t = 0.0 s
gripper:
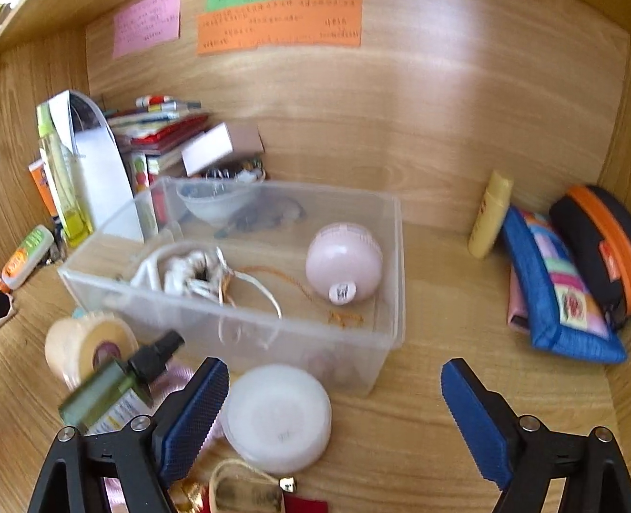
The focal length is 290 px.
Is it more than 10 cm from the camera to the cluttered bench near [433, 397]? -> Yes.
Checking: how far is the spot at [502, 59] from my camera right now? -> 21.1 cm.
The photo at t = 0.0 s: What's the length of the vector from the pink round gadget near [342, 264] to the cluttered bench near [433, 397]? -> 11.8 cm.
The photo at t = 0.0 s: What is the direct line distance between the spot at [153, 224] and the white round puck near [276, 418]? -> 24.9 cm.
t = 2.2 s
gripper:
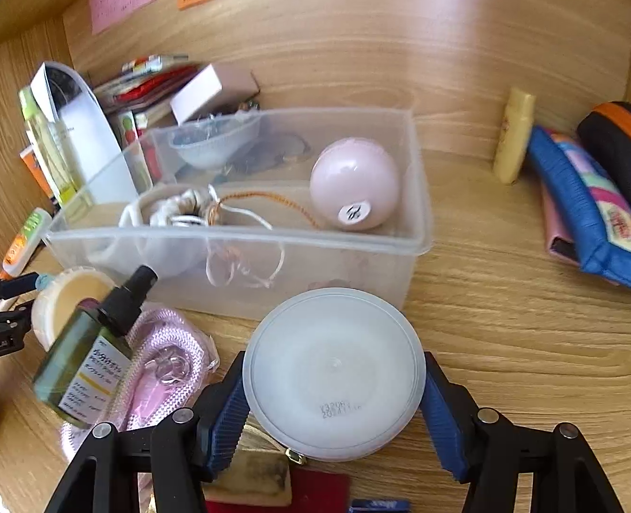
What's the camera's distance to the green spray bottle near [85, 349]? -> 10.0 cm.
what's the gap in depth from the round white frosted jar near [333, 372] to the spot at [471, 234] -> 11.4 cm.
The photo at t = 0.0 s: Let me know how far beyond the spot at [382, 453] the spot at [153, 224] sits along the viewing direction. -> 14.0 cm.
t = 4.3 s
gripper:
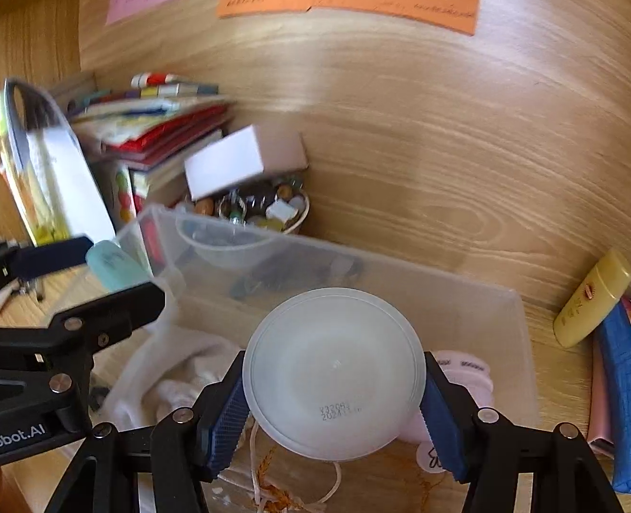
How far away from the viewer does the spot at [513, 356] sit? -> 12.3 cm.
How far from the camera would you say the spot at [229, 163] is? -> 19.2 cm.
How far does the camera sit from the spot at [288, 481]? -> 12.8 cm.
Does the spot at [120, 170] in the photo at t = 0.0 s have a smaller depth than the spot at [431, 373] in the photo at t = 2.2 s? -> No.
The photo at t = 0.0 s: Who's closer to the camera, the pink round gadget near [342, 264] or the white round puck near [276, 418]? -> The white round puck.
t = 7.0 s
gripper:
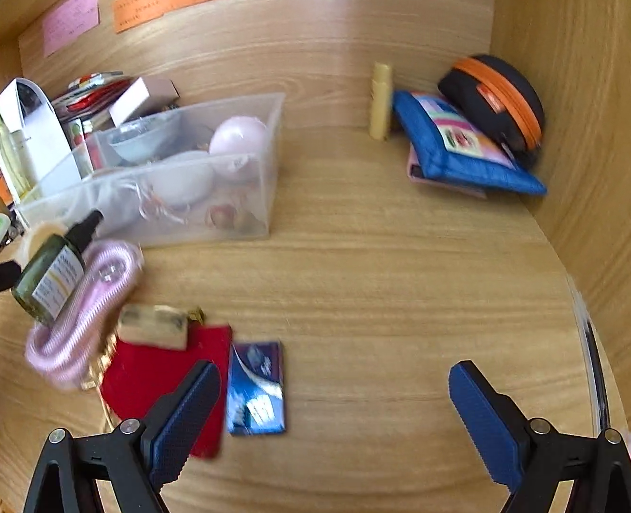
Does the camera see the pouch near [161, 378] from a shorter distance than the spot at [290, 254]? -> Yes.
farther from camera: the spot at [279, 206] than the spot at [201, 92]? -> No.
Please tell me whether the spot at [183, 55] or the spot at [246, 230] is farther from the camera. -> The spot at [183, 55].
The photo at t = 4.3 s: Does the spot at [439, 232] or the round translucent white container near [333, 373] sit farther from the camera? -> The spot at [439, 232].
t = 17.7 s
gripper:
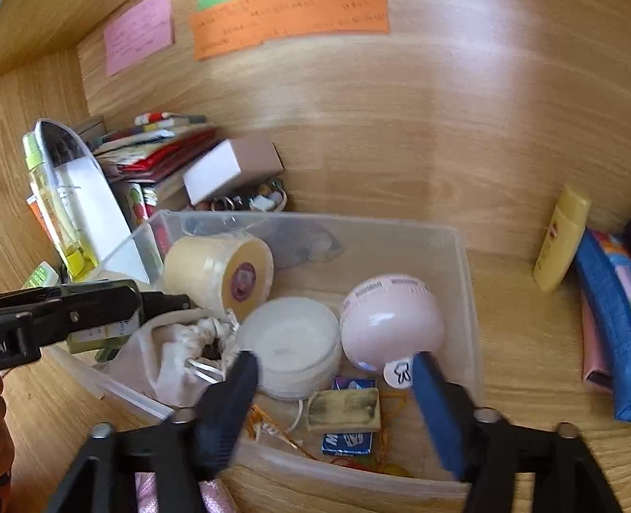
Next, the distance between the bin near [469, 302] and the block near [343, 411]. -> 8.7 cm.
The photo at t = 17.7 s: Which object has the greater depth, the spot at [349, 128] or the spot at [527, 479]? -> The spot at [349, 128].
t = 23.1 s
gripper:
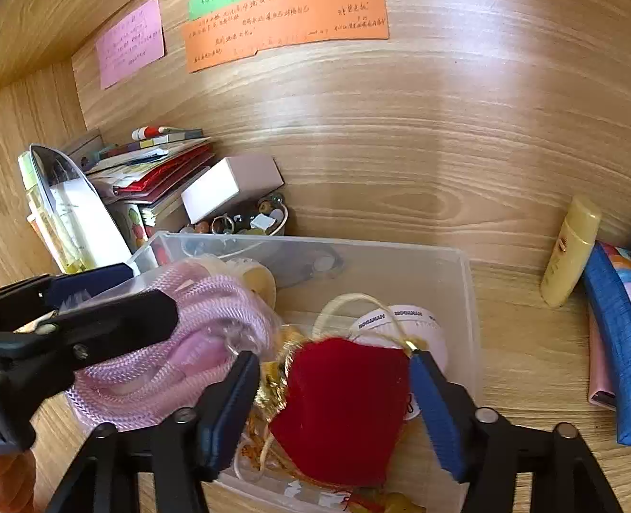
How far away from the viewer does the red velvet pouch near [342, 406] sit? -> 11.1 cm.
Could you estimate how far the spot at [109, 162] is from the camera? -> 25.8 cm.
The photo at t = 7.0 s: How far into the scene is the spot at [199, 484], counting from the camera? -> 9.9 cm.
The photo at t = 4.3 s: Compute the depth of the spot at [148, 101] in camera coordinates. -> 18.5 cm.
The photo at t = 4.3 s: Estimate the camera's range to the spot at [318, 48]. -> 18.7 cm.
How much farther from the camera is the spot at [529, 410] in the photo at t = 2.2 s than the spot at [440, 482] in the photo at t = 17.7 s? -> 4.2 cm.
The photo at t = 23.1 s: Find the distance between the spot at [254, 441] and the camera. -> 12.9 cm.
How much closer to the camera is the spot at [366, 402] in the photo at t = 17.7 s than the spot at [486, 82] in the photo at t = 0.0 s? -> 9.3 cm.
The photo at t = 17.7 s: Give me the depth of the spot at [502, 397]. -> 15.0 cm.
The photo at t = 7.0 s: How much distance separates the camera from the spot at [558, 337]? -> 14.2 cm.
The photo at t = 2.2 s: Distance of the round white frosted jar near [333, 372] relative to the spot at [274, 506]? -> 7.0 cm.
